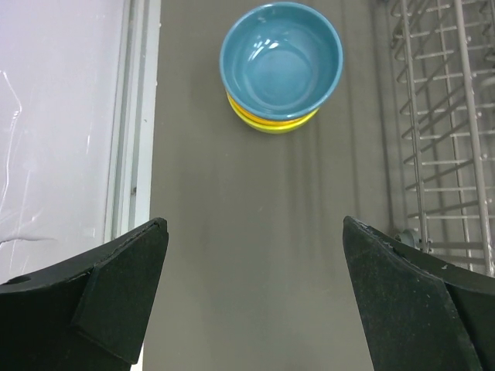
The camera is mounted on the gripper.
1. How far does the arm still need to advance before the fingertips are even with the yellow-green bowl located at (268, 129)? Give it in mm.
Roughly 173 millimeters.
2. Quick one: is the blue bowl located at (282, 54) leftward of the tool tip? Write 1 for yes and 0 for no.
0
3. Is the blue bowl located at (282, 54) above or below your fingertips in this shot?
Above.
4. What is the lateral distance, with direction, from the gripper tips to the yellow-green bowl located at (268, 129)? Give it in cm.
1.6 centimeters right.
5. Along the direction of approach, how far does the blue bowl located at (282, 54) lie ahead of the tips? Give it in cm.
Roughly 23.2 centimeters.
